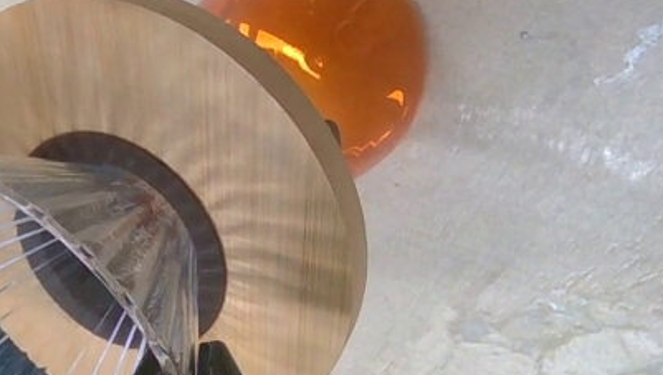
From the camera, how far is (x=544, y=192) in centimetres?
28.2

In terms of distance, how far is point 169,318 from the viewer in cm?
12.4

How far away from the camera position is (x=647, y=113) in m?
0.261

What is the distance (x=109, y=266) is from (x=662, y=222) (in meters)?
0.219

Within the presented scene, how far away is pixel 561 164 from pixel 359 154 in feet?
0.235

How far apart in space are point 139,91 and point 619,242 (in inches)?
7.83

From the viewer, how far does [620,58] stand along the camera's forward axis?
257mm

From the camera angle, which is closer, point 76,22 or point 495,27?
point 76,22

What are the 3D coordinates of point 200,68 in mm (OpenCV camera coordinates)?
(-26, -23, 144)

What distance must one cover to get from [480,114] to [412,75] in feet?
0.092

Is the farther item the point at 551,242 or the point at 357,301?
the point at 551,242

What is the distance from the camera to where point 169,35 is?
0.143 meters

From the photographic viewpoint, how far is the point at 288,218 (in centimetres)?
14.8

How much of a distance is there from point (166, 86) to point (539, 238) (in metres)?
0.186

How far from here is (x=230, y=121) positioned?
0.145 meters

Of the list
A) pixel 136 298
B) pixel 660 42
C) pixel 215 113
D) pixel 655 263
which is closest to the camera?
pixel 136 298

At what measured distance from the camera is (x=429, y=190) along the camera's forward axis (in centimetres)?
29.6

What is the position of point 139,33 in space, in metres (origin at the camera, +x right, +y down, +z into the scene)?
(-0.039, -0.031, 0.145)

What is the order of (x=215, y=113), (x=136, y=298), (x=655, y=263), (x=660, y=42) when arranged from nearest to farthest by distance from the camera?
(x=136, y=298)
(x=215, y=113)
(x=660, y=42)
(x=655, y=263)

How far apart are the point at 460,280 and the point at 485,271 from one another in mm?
11

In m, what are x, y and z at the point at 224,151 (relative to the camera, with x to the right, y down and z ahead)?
(-0.022, -0.007, 0.147)

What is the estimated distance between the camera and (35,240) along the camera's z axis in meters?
0.167

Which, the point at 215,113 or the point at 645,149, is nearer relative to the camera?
the point at 215,113
